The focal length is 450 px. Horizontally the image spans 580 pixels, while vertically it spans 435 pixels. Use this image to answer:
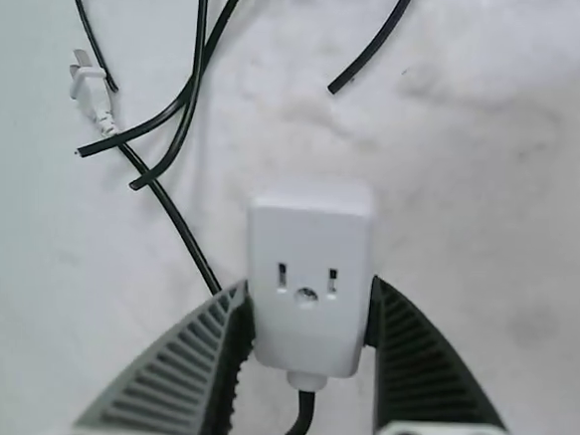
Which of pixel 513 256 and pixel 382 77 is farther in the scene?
pixel 382 77

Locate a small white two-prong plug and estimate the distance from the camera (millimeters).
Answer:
[92,85], 241 millimeters

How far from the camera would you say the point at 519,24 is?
0.537 ft

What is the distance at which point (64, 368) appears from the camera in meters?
0.265

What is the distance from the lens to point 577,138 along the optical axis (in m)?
0.156

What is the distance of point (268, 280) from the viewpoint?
0.113 m

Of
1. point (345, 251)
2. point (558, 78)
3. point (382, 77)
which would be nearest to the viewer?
point (345, 251)

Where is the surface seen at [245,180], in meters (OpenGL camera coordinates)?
(-0.021, 0.017, -0.213)

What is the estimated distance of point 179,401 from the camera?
84 millimetres

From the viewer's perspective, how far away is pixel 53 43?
10.61 inches

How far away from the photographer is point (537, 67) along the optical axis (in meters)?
0.161

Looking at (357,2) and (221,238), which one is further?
(221,238)

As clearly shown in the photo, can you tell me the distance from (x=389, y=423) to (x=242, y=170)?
0.498 feet

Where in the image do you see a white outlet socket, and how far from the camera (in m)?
(311, 273), 0.110 m

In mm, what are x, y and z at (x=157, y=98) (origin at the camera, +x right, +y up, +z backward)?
(-69, 62, -236)

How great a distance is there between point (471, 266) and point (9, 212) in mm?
274

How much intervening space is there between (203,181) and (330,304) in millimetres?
130

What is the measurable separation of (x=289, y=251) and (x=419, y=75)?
0.108 metres

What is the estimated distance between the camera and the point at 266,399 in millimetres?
207
